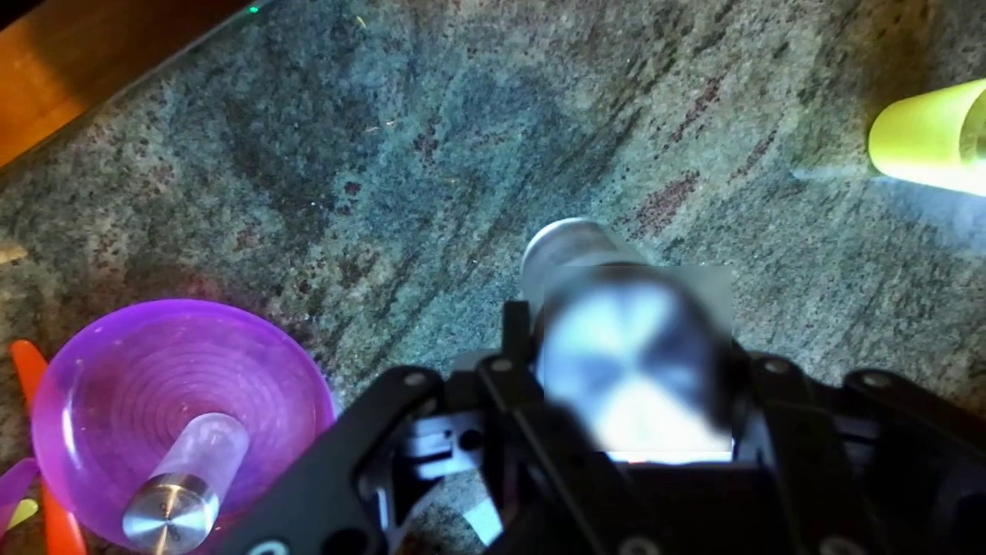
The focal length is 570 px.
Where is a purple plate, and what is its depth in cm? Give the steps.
Pixel: (186, 358)
Endpoints: (70, 510), (264, 320)
Apparent span = √((264 - 70)² + (510 - 320)²) = 272 px
Actual span ≈ 18.0 cm
Depth = focal length × actual span / apparent span = 570 × 18.0 / 272 = 37.7 cm
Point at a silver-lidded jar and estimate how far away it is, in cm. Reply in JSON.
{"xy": [186, 484], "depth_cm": 31.0}
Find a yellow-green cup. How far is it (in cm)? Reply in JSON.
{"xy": [920, 136], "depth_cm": 38.3}
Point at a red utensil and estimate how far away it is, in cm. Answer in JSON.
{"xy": [61, 525], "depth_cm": 38.6}
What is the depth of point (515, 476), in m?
0.103
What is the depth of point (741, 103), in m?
0.408
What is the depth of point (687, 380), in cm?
13.6
